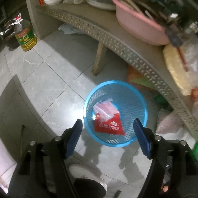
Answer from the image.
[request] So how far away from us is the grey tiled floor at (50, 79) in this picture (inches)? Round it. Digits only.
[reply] 21
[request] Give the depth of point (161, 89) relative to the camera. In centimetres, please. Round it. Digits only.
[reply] 25
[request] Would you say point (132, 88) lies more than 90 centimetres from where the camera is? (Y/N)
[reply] N
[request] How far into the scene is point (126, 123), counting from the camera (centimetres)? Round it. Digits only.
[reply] 45
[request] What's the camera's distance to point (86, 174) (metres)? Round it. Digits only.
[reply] 0.39
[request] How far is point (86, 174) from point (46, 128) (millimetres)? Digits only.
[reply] 343
